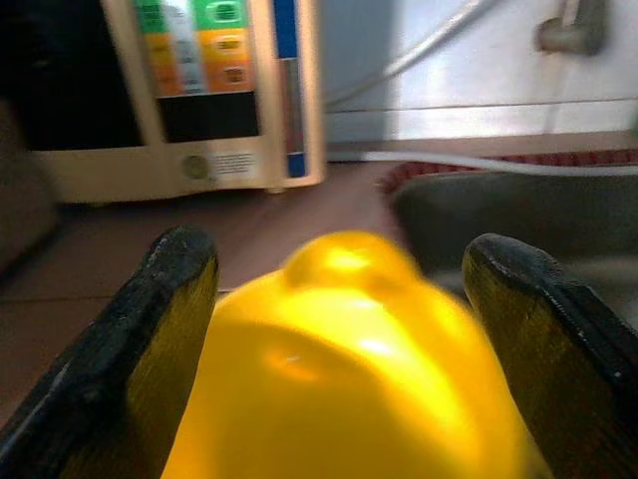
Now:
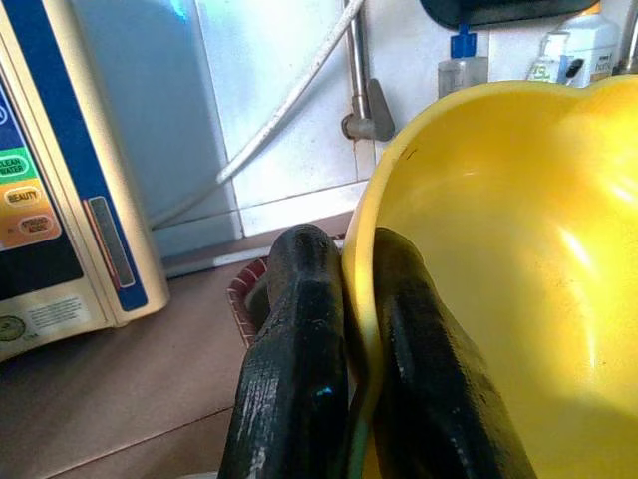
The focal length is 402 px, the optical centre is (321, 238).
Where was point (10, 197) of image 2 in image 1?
[220, 43]
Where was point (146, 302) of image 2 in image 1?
[307, 174]
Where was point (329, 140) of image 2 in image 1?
[514, 48]
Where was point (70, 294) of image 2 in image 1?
[248, 149]
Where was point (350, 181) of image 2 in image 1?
[523, 101]
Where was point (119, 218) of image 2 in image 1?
[303, 84]
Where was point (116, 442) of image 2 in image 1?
hidden
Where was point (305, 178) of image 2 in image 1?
[474, 88]
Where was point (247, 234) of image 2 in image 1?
[398, 137]
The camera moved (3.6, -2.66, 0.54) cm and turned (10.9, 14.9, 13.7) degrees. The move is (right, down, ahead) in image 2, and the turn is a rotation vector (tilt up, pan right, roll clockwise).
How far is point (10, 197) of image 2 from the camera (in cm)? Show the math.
Match in image 1: (220, 43)
Lens distortion: small
Without the rotation = (220, 43) rotated by (-10.9, -14.9, -13.7) degrees = (72, 156)
Parallax in x = 72 - 10 = 62 px
Pixels from centre = 72 - 321 = -249 px
Depth = (focal length × move right - pixels from centre × move ahead) / parallax = (402 × 3.6 - (-249) × 0.54) / 62 = (1447.2 - (-134.46)) / 62 = 1581.66 / 62 = 25.5 cm
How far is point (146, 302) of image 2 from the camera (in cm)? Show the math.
Match in image 1: (307, 174)
Lens distortion: small
Without the rotation = (307, 174) rotated by (-10.9, -14.9, -13.7) degrees = (194, 268)
Parallax in x = 194 - 146 = 48 px
Pixels from centre = 194 - 321 = -127 px
Depth = (focal length × move right - pixels from centre × move ahead) / parallax = (402 × 3.6 - (-127) × 0.54) / 48 = (1447.2 - (-68.58)) / 48 = 1515.78 / 48 = 31.6 cm
